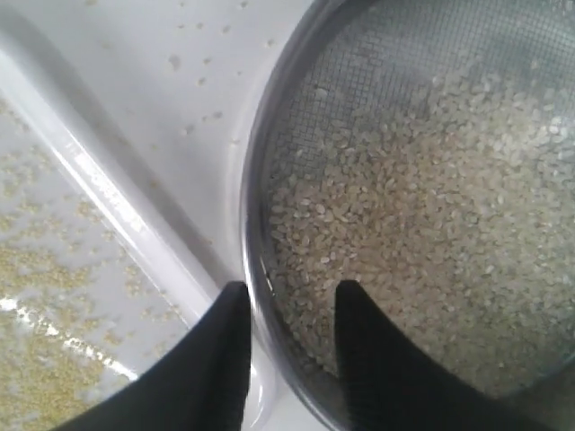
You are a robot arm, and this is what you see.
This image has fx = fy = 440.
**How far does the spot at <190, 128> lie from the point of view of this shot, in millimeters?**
Along the camera's viewing axis, the spot at <190, 128> is 173 mm out.

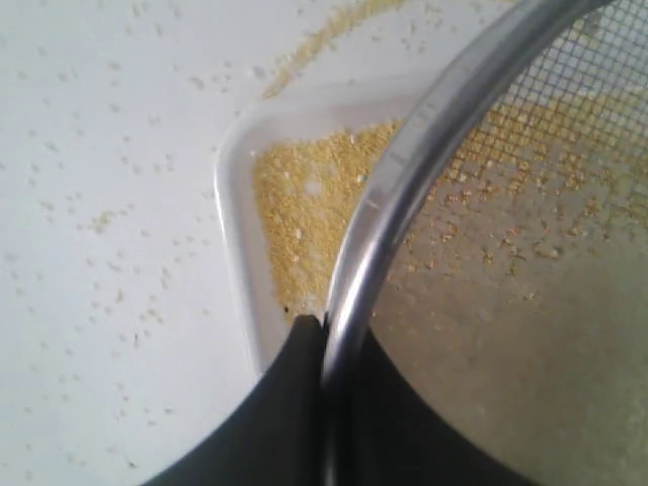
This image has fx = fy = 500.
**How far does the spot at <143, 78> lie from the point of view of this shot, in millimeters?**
Along the camera's viewing axis, the spot at <143, 78> is 199 mm out.

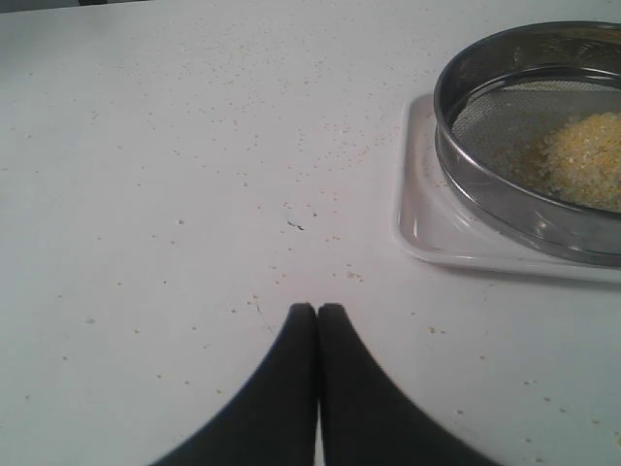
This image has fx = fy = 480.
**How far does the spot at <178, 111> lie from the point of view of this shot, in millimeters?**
Along the camera's viewing axis, the spot at <178, 111> is 457 mm out.

